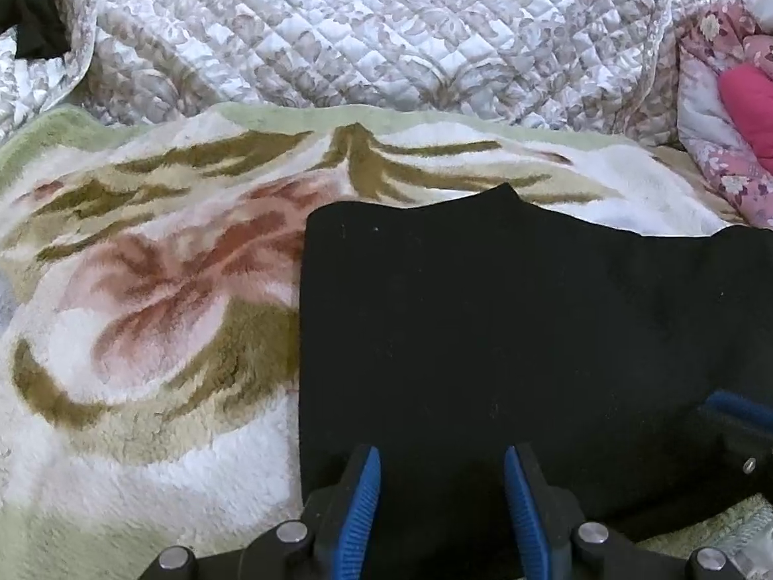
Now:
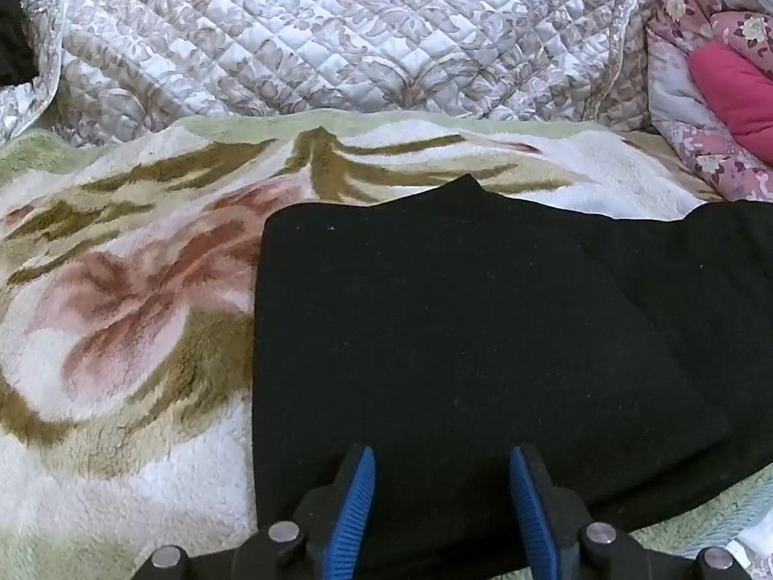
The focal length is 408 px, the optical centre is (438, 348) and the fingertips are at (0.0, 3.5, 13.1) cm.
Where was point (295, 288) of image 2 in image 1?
[343, 286]
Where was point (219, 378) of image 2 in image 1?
[263, 370]
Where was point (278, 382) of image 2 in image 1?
[323, 378]
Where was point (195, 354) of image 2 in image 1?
[238, 344]
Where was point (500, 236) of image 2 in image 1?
[538, 248]
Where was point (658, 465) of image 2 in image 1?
[667, 479]
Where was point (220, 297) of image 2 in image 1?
[263, 289]
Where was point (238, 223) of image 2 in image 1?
[277, 215]
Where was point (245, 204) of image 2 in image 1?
[284, 196]
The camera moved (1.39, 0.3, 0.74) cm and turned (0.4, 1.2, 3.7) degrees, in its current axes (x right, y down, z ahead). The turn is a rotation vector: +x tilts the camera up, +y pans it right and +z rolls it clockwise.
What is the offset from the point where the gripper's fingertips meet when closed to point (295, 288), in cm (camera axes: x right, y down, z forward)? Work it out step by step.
Match in image 1: (343, 286)
Lens distortion: too large to triangulate
Depth by eye ≈ 16.7 cm
Right of the camera ≈ -6.2 cm
Down from the camera ≈ -2.6 cm
Offset = (right, down, depth) − fingertips = (-6.2, -2.6, 16.7) − (0.0, 3.5, 13.1) = (-6.2, -6.1, 3.6) cm
Between the fingers? no
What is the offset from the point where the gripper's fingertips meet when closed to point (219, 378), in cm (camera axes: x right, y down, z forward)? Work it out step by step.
Match in image 1: (263, 370)
Lens distortion: too large to triangulate
Depth by eye ≈ 14.7 cm
Right of the camera ≈ -8.8 cm
Down from the camera ≈ 1.2 cm
Offset = (right, down, depth) − fingertips = (-8.8, 1.2, 14.7) − (0.0, 3.5, 13.1) = (-8.8, -2.3, 1.6) cm
Between the fingers? no
